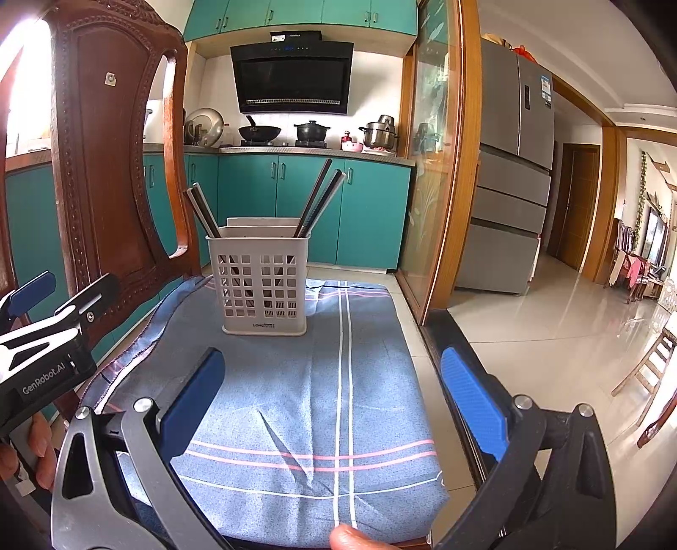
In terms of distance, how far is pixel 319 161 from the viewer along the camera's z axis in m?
1.510

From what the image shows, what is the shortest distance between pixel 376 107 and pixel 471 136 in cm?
113.6

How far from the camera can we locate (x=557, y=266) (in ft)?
9.170

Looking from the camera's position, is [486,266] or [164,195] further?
[486,266]

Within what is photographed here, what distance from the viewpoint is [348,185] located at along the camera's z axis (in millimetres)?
1561

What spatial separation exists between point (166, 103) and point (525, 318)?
6.552 ft

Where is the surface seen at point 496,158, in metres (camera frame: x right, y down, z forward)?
(1.029, -0.741, 1.296)

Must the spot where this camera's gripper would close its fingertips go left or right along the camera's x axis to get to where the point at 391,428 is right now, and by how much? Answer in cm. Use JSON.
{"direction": "right", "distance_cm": 5.7}

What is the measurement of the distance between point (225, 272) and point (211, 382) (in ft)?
0.908

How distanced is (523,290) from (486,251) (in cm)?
54.2

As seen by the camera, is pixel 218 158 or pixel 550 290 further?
pixel 550 290

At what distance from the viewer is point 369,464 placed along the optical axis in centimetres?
19.1

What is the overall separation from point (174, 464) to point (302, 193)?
1.590 meters

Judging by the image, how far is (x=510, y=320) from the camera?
4.411 ft

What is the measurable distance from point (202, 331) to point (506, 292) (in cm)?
202.0

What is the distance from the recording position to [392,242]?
5.601ft

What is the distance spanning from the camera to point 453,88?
0.874 metres

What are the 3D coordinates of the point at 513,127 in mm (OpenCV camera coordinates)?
(1164, -964, 1197)

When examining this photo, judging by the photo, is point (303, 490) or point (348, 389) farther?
point (348, 389)

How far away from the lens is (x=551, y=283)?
2076mm

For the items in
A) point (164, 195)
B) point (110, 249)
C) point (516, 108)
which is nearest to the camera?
point (110, 249)

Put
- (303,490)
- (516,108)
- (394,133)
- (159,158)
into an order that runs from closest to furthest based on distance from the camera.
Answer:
(303,490) < (159,158) < (516,108) < (394,133)

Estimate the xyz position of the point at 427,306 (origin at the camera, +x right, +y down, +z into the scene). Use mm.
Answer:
(447, 147, 1191)

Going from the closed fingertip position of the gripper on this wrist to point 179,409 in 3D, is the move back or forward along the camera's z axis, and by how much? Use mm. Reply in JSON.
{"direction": "back", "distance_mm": 64}

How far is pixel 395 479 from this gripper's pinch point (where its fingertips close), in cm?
15.4

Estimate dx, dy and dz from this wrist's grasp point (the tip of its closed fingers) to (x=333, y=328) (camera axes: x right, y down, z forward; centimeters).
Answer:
(-0.3, 4.6, 27.4)

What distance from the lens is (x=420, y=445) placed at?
0.198 metres
